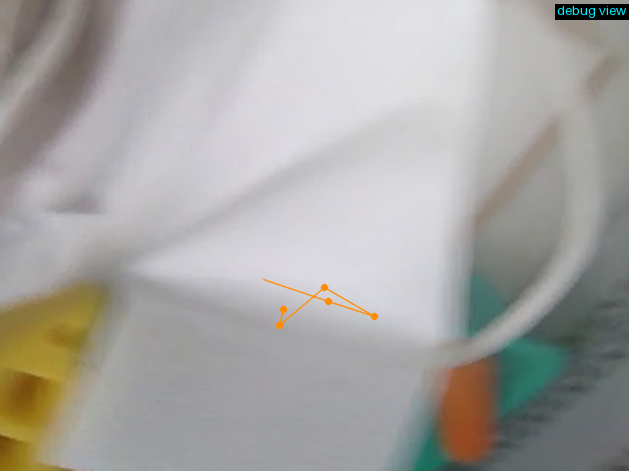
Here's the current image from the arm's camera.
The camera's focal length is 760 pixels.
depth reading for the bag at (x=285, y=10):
152 mm
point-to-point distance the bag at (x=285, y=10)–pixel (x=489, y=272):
622 mm
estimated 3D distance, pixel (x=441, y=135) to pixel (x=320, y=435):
62 mm
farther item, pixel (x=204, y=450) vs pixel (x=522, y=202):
pixel (x=522, y=202)
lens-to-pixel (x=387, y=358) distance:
151 mm
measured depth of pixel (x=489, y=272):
744 mm
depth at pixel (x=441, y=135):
141 mm
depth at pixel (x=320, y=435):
150 mm
